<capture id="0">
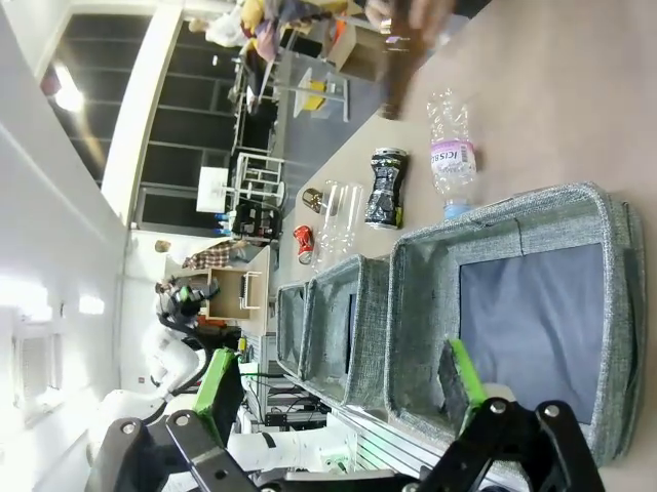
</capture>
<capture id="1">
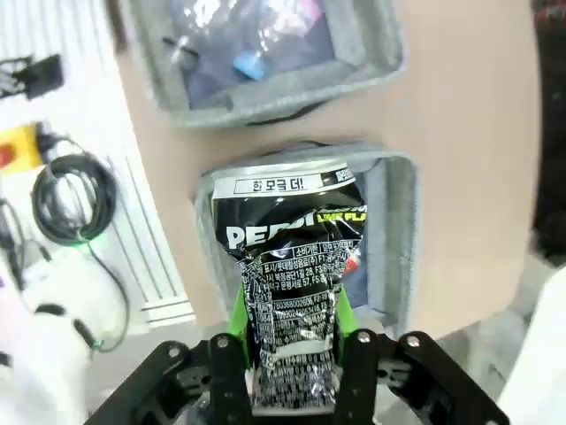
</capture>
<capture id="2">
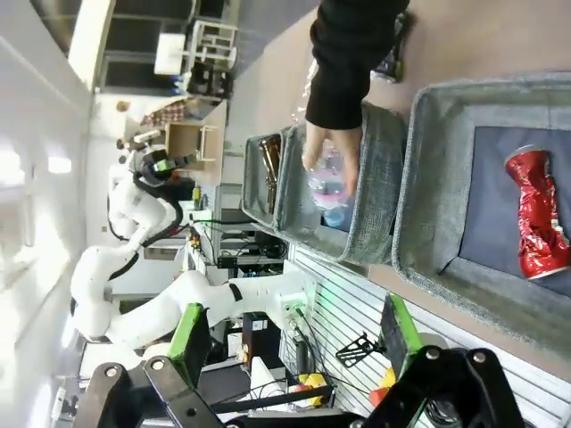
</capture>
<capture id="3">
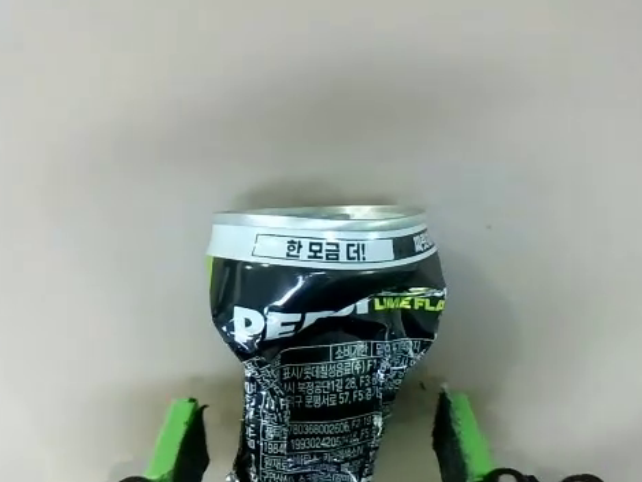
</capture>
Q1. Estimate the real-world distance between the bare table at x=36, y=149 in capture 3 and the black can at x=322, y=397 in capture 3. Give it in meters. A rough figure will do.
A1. Around 0.12 meters

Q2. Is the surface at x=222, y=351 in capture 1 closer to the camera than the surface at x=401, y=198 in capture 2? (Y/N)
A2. Y

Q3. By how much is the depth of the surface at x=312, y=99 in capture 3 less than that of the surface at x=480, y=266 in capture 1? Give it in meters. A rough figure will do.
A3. 0.33 meters

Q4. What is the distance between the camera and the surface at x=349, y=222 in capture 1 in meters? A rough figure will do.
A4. Around 0.11 meters

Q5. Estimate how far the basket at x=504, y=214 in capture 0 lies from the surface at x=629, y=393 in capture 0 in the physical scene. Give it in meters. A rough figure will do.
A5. Around 0.19 meters

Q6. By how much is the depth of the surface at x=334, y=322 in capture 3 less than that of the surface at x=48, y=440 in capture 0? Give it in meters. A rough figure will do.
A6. 2.18 meters

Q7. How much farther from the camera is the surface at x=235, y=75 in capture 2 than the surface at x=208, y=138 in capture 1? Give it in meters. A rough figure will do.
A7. 3.98 meters

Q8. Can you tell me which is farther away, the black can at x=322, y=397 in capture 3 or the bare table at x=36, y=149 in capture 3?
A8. The bare table

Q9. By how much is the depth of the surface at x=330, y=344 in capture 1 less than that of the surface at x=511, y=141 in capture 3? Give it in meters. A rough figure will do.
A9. 0.03 meters

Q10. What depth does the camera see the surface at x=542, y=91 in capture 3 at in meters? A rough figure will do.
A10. Around 0.14 meters

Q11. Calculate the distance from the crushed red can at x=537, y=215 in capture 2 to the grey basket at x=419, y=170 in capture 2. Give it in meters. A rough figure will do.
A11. Around 0.15 meters

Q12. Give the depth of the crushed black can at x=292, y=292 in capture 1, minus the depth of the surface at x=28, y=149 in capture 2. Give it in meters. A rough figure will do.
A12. -2.39 meters

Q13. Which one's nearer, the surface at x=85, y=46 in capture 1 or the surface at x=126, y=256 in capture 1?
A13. The surface at x=85, y=46 in capture 1

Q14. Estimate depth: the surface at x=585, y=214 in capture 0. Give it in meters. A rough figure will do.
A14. Around 0.27 meters

